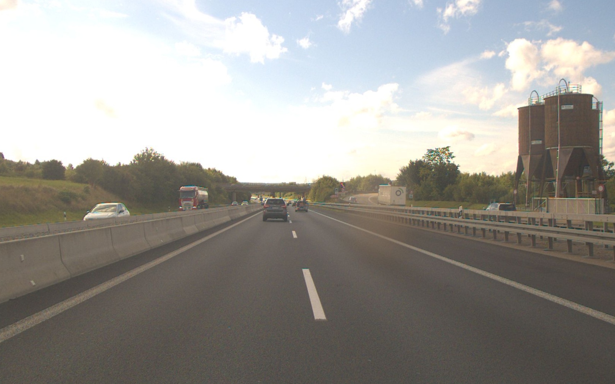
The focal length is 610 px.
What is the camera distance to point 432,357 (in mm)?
6034

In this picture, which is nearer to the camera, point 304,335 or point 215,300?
point 304,335

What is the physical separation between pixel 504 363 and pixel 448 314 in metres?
2.52

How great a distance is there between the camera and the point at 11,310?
9.69 m

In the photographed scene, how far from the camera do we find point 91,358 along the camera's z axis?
5869mm

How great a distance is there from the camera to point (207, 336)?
6.97m

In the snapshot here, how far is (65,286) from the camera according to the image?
10.5m

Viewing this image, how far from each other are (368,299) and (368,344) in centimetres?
314

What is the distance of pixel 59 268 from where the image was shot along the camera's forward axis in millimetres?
11188

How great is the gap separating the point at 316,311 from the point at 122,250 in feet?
28.0

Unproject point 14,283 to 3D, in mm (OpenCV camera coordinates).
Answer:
(-4495, 1343, 9398)

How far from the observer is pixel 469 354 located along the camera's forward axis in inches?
241

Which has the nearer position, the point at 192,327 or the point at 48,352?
the point at 48,352

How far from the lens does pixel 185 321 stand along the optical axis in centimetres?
774

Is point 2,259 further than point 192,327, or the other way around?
point 2,259

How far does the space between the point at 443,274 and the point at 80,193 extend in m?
70.2

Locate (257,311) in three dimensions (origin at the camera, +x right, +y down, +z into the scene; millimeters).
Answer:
(-694, 1590, 8526)

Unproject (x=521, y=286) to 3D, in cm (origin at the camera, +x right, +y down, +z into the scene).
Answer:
(392, 165, 1120)

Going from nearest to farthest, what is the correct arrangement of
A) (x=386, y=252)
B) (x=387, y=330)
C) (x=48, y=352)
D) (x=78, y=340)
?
(x=48, y=352) < (x=78, y=340) < (x=387, y=330) < (x=386, y=252)

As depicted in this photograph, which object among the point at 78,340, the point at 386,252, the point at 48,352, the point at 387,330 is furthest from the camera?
the point at 386,252

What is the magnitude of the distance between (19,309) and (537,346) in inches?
264

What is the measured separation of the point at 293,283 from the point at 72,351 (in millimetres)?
5609

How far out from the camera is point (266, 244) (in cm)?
2146
